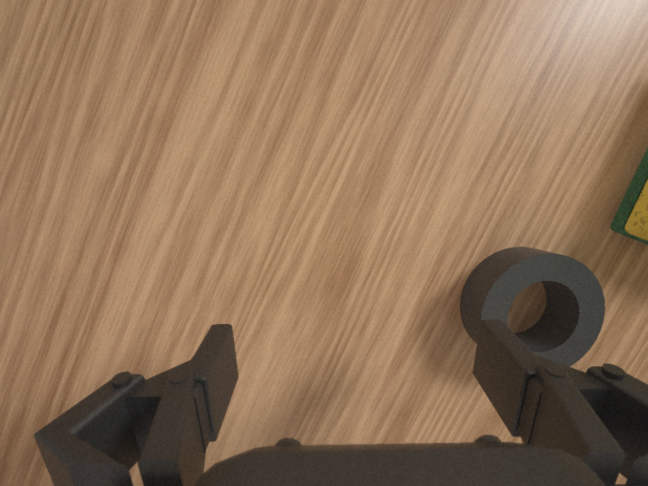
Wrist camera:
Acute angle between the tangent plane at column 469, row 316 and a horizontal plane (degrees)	90°
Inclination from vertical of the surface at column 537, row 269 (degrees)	90°
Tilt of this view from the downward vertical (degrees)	9°
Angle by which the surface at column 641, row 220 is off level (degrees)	90°
